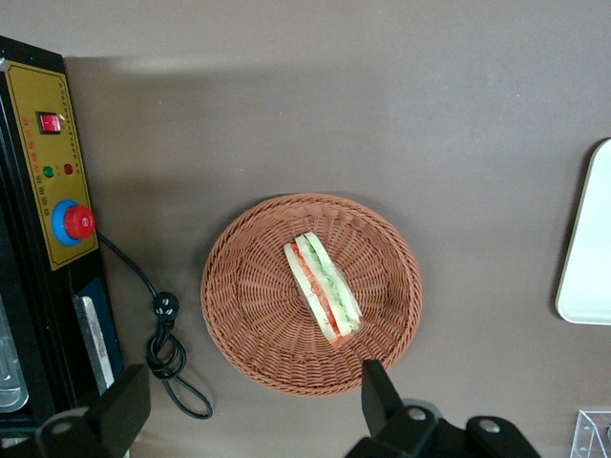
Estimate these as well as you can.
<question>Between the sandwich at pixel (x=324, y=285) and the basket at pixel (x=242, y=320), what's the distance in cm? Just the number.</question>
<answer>16.5</answer>
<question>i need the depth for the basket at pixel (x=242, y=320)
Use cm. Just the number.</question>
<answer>54.7</answer>
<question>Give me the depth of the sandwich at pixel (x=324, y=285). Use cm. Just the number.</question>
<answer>45.0</answer>
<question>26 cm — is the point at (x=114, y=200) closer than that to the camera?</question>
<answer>No.</answer>
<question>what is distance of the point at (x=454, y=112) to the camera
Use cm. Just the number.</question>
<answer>47.7</answer>
